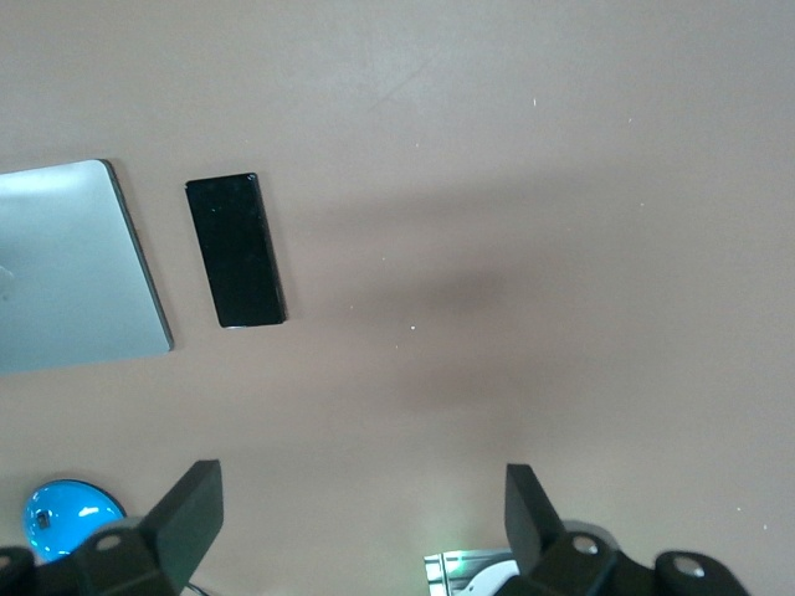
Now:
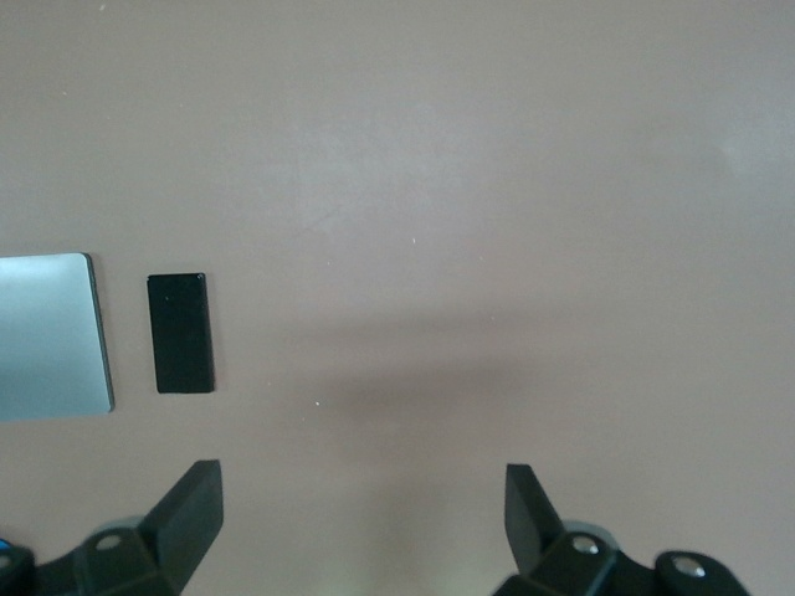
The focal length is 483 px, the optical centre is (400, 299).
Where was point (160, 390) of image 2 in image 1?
[223, 324]
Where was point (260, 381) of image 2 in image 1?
[341, 305]
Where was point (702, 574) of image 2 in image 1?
on the gripper
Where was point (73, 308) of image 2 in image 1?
[104, 232]
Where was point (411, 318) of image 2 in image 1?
[532, 212]
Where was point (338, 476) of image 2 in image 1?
[443, 409]
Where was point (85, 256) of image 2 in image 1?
[104, 163]
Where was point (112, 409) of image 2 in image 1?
[172, 347]
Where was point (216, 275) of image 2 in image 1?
[272, 174]
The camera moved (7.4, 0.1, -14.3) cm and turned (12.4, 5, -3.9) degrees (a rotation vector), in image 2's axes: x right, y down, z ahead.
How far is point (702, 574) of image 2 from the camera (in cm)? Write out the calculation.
Match in image 1: it moves with the camera, so can't triangulate
Depth by eye ≈ 9.2 cm
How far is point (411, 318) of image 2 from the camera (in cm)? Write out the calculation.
Match in image 1: (532, 212)
Lens distortion: small
Corrected for the turn = (532, 212) rotated by (-12.4, -5, 3.9) degrees = (488, 326)
Shift in x = 488 - 411 = 77 px
Pixels from centre = 488 - 400 = 88 px
Depth = (focal length × move right - pixels from centre × move ahead) / shift = (483 × 7.4 - 88 × (-14.3)) / 77 = (3574.2 - (-1258.4)) / 77 = 4832.6 / 77 = 62.8 cm
